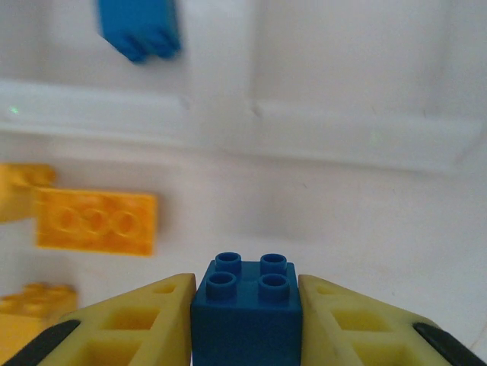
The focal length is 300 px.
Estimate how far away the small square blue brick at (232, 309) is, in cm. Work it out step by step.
True size ≈ 3.0 cm
Opposite edges: (192, 309), (301, 309)
Size in the image = 301 − 192 = 109 px
Depth = focal length × true size / size in the image = 300 × 3.0 / 109 = 8.3 cm
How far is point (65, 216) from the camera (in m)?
0.156
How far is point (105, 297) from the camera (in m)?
0.178
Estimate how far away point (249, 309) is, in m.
0.082
